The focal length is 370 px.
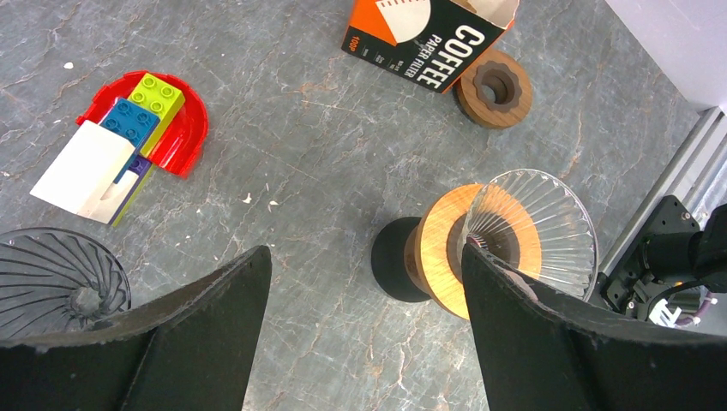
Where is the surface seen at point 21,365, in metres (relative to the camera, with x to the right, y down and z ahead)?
(-0.042, 0.019, 0.044)

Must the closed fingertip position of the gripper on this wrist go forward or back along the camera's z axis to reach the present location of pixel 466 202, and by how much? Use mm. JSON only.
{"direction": "forward", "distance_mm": 122}

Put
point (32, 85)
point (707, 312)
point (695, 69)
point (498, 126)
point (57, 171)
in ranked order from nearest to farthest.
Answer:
point (57, 171) → point (32, 85) → point (498, 126) → point (707, 312) → point (695, 69)

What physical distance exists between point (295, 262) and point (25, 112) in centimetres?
27.4

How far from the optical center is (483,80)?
462 millimetres

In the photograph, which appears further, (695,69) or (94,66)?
(695,69)

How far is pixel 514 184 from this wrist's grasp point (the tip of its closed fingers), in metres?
0.134

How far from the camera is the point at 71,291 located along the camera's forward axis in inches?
12.27

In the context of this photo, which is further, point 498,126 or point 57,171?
point 498,126

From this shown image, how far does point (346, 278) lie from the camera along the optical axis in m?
0.382

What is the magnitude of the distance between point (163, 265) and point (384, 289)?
21.3cm

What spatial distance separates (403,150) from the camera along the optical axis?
1.396 feet

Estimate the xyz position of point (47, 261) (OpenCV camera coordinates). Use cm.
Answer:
(-26.1, 4.5, 29.7)

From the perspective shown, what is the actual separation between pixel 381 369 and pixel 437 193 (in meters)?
0.200

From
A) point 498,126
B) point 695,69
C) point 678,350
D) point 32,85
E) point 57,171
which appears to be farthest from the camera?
point 695,69

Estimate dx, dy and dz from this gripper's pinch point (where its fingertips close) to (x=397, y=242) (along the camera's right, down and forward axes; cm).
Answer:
(3.0, 1.8, 22.8)

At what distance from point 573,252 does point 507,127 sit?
0.232m

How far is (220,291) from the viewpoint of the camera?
0.097 m

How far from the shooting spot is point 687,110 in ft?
1.903

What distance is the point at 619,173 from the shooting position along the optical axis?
516 millimetres

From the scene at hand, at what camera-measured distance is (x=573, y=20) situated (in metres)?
0.542

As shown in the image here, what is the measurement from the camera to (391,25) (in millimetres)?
365

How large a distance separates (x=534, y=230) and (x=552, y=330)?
219 millimetres

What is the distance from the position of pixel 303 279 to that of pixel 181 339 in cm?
29.7

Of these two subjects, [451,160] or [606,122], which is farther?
[606,122]

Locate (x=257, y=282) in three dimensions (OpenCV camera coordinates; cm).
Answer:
(-3.9, 2.7, 12.9)

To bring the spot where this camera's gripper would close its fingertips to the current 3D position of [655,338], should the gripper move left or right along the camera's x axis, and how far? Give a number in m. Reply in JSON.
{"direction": "right", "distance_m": 0.045}
